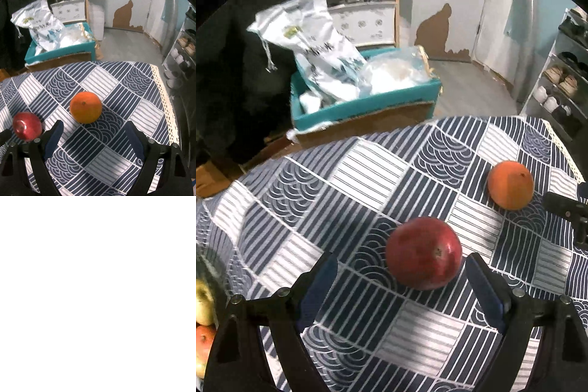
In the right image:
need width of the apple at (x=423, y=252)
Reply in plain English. Width-wise, the apple at (x=423, y=252) comes in at 2.6 in.
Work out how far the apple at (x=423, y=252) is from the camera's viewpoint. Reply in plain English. From the lens, the apple at (x=423, y=252) is about 5.6 in away.
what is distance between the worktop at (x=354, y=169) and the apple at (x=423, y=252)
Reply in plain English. As the crow flies, the worktop at (x=354, y=169) to the apple at (x=423, y=252) is 5.3 in.
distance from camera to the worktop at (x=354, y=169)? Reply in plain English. The scene depth at the worktop at (x=354, y=169) is 8.7 in.
